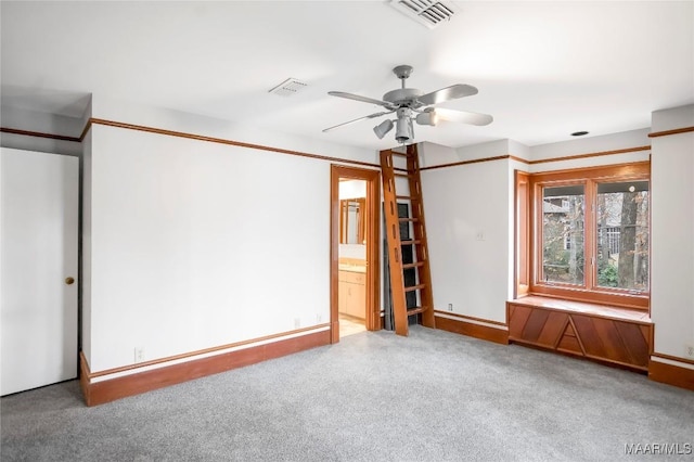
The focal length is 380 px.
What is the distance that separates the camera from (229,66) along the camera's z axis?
8.23ft

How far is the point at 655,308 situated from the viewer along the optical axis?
3441 mm

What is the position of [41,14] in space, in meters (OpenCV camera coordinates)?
(-1.53, -1.08, 1.91)

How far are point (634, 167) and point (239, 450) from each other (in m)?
4.59

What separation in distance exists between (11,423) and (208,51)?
9.45 ft

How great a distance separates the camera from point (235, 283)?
12.3ft

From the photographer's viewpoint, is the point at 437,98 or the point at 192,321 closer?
the point at 437,98

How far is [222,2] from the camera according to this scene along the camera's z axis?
1819 mm

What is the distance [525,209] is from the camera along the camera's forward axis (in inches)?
191

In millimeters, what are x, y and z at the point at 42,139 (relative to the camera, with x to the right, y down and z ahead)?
(-2742, -826, 3436)

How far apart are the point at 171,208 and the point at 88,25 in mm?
1615

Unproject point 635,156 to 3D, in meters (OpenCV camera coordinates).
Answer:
(3.06, -0.79, 4.03)

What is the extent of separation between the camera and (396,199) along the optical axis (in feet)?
16.9

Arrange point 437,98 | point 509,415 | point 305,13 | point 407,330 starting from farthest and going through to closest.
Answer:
point 407,330 → point 509,415 → point 437,98 → point 305,13

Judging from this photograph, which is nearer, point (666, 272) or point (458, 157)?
point (666, 272)

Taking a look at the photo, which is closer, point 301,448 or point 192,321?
point 301,448

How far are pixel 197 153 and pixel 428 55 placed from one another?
7.37ft

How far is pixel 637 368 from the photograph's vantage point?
11.8 feet

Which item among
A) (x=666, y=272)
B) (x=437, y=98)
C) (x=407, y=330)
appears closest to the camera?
(x=437, y=98)

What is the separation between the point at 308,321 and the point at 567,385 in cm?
259

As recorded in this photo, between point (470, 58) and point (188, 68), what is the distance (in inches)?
72.1

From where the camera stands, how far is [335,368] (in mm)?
3734

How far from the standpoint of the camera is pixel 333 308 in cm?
457
